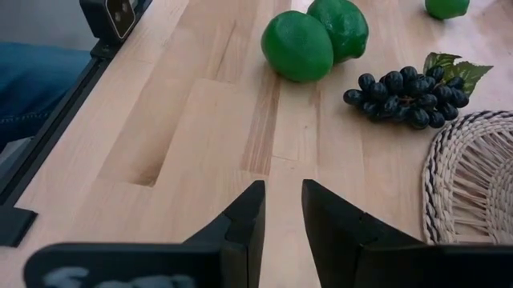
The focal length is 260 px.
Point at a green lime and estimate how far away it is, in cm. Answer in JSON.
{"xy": [296, 44], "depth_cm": 25.8}
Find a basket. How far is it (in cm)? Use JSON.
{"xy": [467, 173], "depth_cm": 26.7}
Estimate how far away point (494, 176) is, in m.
0.270
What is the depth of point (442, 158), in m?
0.272
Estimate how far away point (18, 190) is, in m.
0.194
